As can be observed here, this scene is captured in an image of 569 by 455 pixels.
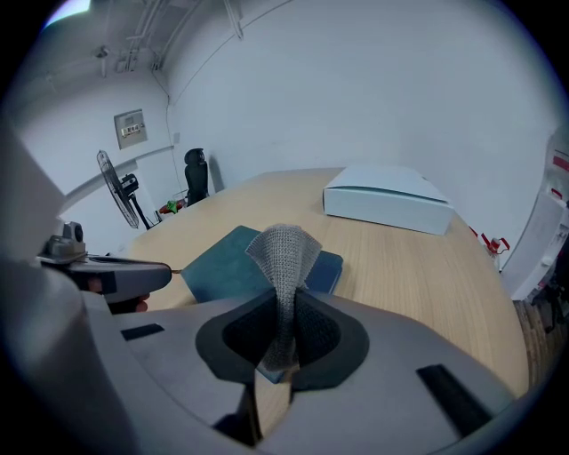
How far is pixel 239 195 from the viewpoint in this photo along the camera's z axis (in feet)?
1.899

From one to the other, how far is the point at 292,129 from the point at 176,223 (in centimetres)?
88.4

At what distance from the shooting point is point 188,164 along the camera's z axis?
1.120 meters

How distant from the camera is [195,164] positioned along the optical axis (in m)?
1.207

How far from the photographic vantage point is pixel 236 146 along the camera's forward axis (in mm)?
1135

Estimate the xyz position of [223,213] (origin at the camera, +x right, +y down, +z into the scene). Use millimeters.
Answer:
(-198, -31, 413)

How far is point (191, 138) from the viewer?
1423 mm

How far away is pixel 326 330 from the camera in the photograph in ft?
0.202

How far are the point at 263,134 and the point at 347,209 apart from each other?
3.317 ft

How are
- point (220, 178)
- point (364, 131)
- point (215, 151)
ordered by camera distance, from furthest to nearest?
point (220, 178), point (215, 151), point (364, 131)

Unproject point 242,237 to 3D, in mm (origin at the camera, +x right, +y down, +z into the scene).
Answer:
(-75, 25, 230)

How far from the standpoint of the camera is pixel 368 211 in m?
0.222

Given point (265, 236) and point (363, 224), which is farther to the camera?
point (363, 224)

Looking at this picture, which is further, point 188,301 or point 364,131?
point 364,131

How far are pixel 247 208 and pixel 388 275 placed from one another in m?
0.382

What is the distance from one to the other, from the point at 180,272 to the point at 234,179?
4.444 ft

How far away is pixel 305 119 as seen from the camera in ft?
2.418
